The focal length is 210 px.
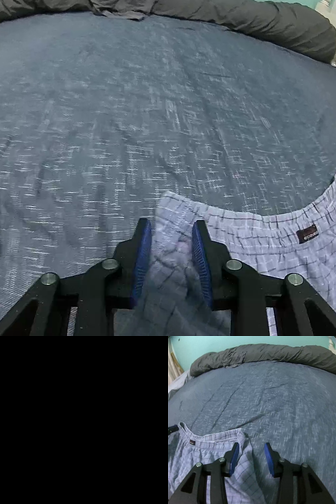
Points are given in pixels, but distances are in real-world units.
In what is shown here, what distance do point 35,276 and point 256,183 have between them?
0.20 meters

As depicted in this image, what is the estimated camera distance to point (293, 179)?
20.8 centimetres

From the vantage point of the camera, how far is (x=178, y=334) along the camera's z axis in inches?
3.93

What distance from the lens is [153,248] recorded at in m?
0.13

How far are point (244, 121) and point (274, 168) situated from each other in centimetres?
7.5

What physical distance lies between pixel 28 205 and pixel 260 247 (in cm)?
18.3

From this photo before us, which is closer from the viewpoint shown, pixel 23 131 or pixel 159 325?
pixel 159 325

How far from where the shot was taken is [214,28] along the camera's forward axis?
57.7cm

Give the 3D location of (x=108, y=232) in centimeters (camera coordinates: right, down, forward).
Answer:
(-4.1, 4.4, 13.7)

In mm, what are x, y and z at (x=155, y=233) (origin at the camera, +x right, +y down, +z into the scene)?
(-9, 45, 140)

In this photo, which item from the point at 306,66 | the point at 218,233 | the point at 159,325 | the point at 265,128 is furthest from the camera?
the point at 306,66

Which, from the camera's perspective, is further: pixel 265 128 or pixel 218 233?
pixel 265 128

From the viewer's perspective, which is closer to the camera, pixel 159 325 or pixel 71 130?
pixel 159 325

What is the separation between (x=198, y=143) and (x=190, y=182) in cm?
4.9

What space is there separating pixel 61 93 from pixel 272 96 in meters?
0.34

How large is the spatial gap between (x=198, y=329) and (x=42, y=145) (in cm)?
19.0

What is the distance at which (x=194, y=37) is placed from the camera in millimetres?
460

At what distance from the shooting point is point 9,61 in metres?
0.24

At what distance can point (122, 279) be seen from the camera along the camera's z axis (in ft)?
0.23

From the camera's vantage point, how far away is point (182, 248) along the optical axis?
135mm

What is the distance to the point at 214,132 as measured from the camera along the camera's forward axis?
0.23 meters

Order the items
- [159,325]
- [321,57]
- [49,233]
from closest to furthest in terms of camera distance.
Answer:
[159,325] < [49,233] < [321,57]

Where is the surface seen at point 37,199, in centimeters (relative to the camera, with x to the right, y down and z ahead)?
(-9.9, 2.3, 13.6)
